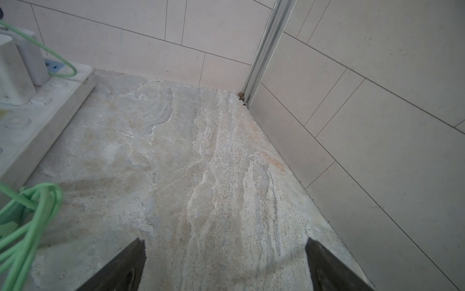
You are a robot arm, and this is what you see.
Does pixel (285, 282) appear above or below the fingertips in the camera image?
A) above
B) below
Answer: B) below
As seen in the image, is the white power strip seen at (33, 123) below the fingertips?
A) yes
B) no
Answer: B) no
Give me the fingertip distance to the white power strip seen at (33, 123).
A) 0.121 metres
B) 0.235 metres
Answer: B) 0.235 metres
